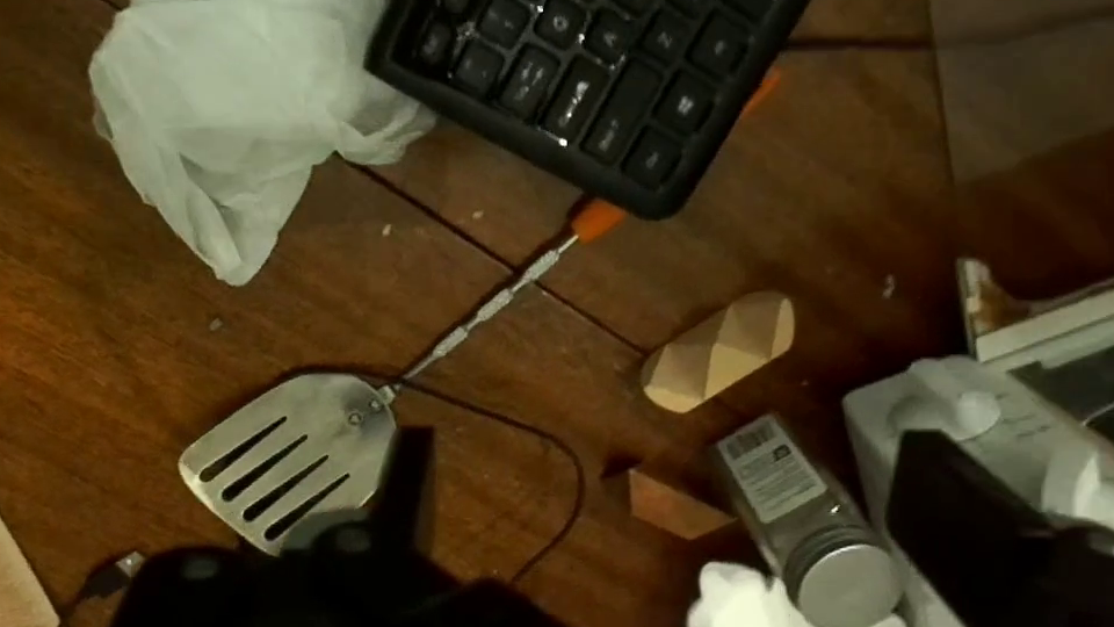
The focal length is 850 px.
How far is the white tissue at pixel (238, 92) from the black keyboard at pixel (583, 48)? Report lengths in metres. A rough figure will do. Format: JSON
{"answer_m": 0.13}
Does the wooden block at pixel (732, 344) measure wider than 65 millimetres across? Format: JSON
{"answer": false}
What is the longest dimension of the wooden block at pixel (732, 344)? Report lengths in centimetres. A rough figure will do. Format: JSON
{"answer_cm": 7}
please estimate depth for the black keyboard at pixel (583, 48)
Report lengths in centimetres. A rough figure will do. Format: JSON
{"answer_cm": 32}
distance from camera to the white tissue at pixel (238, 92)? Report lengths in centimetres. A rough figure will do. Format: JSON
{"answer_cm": 33}
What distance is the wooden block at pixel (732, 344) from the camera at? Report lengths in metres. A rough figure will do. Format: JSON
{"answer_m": 0.38}
